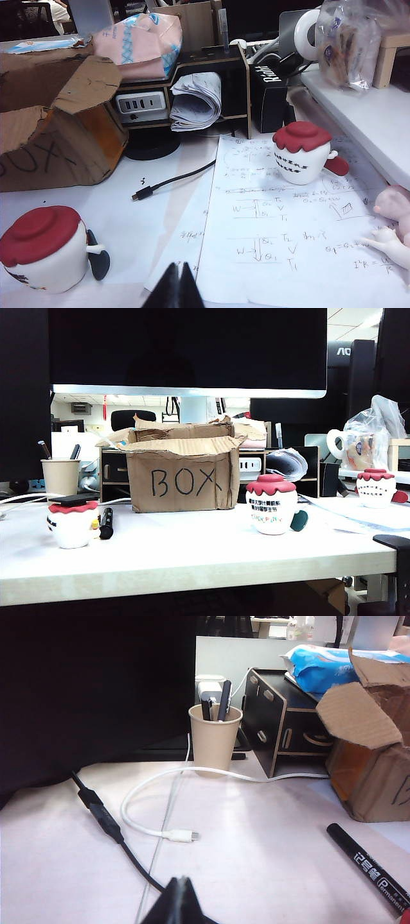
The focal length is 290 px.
(1) Suppose you drive the end effector forward by 10 inches. Would you still come up short of the black marker at column 368, row 866? (Y/N)
Solution: N.
(2) Which side of the fingers is the black marker at column 368, row 866 on, and how far over? In inches, please. Reply in plain English.
Solution: Best guess: 6.4 inches to the right.
